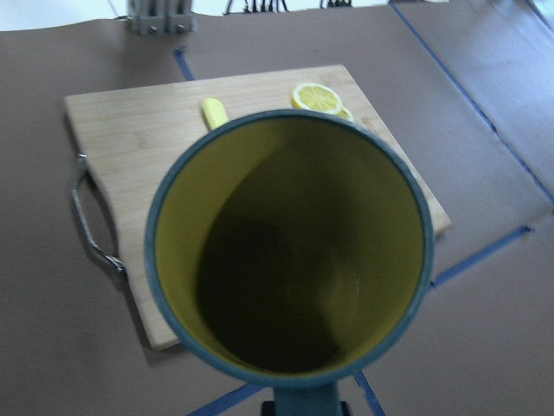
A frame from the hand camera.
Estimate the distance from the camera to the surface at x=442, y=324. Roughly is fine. 371 mm.
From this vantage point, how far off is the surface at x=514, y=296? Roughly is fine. 414 mm.
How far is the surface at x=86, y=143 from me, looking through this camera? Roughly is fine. 350 mm.
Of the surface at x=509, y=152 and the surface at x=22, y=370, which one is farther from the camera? The surface at x=509, y=152.
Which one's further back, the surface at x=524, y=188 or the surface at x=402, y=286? The surface at x=524, y=188.
